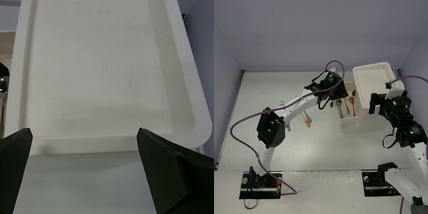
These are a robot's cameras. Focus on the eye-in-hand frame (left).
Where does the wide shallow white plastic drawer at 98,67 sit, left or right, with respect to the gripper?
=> Relative to my fingers, the wide shallow white plastic drawer at 98,67 is on my right.
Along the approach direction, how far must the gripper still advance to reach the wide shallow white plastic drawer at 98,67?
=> In the pointing direction, the distance still to close between the jaws and the wide shallow white plastic drawer at 98,67 is 9.4 cm.
